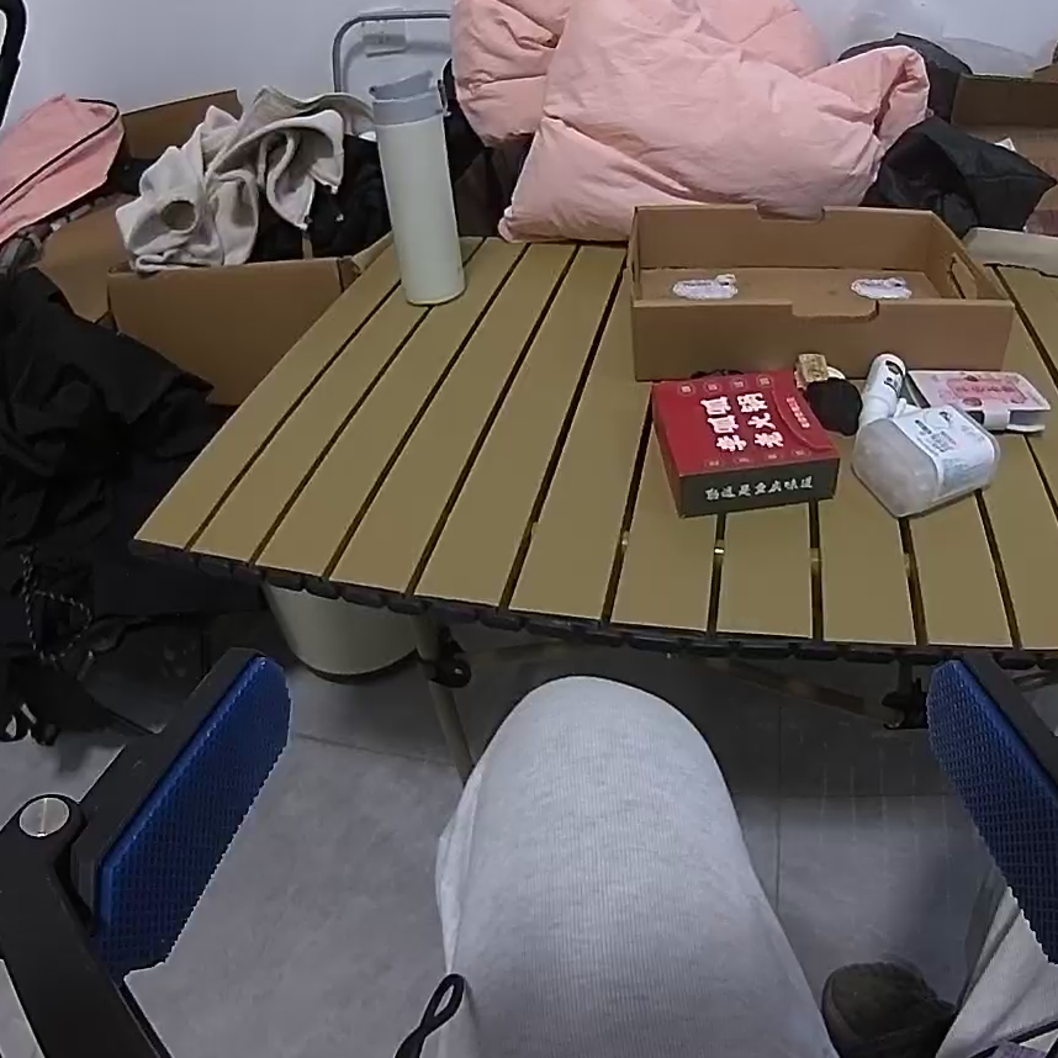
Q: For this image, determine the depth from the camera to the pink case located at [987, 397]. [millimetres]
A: Approximately 524 mm.
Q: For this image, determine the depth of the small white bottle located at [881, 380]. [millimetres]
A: Approximately 535 mm.
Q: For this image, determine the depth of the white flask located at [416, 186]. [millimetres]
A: Approximately 654 mm.
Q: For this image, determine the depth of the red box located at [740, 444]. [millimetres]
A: Approximately 478 mm.
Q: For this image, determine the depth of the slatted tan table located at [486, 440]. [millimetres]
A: Approximately 547 mm.
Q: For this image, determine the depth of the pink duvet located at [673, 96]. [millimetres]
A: Approximately 724 mm.
